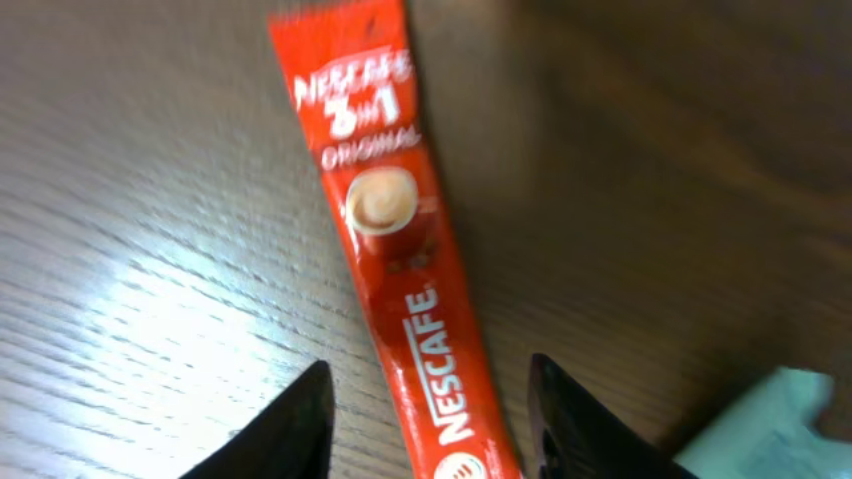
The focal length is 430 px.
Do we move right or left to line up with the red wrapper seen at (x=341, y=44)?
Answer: Left
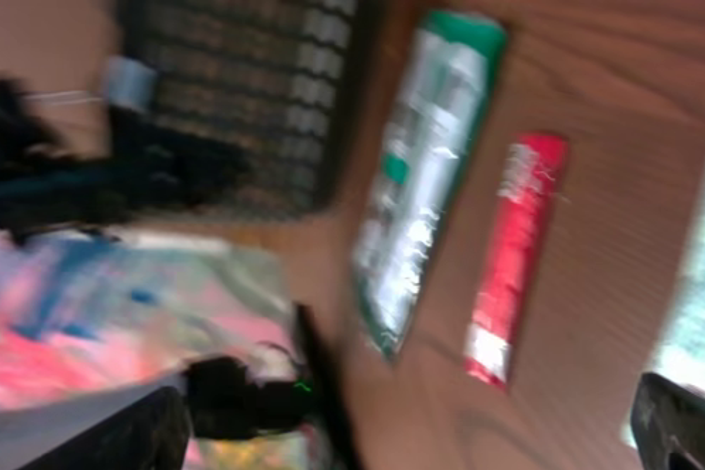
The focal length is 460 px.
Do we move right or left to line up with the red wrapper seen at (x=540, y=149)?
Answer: Right
